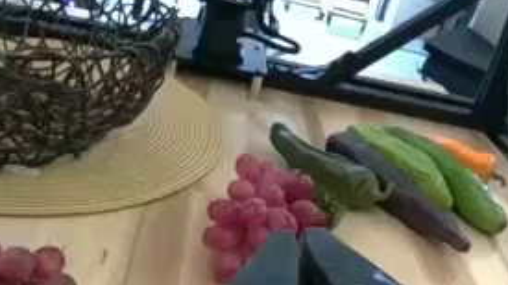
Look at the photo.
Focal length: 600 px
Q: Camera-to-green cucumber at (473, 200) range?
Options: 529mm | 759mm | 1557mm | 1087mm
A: 529mm
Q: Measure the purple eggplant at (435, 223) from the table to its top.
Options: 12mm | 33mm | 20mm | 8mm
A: 33mm
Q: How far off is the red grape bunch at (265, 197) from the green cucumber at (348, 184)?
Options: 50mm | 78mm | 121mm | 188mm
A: 121mm
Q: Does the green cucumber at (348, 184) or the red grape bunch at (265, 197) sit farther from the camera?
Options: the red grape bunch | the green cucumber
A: the green cucumber
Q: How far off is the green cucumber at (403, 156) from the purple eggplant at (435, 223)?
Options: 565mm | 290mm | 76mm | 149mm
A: 76mm
